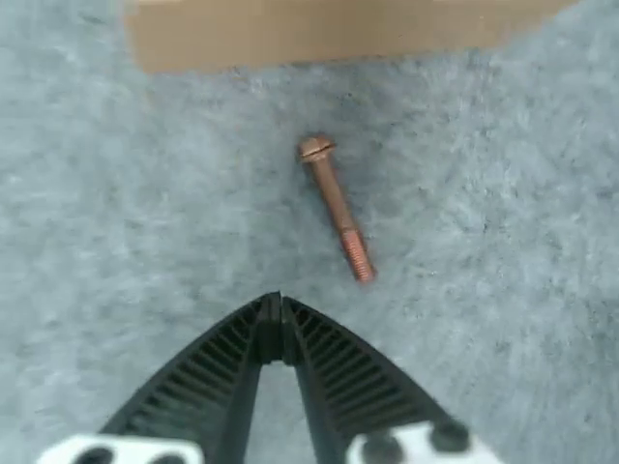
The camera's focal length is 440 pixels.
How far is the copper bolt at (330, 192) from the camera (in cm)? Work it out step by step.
Physical size ≈ 7.5 cm
Edges: (312, 136), (358, 280)
Size in pixels = sqrt((358 - 312)^2 + (280 - 136)^2) = 151 px
Depth = focal length * physical size / size in pixels = 440 * 7.5 / 151 = 21.9 cm
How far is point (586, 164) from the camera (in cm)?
25.9
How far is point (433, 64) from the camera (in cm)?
23.3
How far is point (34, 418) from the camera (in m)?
0.184
